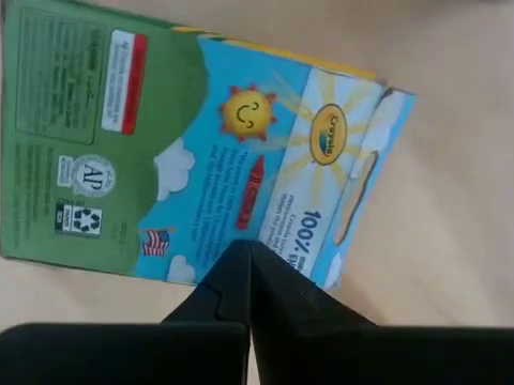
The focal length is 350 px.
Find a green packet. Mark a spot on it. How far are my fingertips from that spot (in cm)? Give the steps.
Where the fingertips would meet: at (252, 253), depth: about 10.9 cm
Green packet: at (196, 139), depth: about 9.8 cm
Ahead = object depth - fingertip depth = 9.8 - 10.9 = -1.1 cm
Right of the fingertips: about -1.7 cm
Down from the fingertips: about -3.4 cm
Distance = sqrt(ahead^2 + right^2 + down^2) = sqrt((-1.1)^2 + (-1.7)^2 + (-3.4)^2) = 4.0 cm
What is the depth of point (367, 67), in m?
0.107
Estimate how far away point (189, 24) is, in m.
0.101
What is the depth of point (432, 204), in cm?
12.4
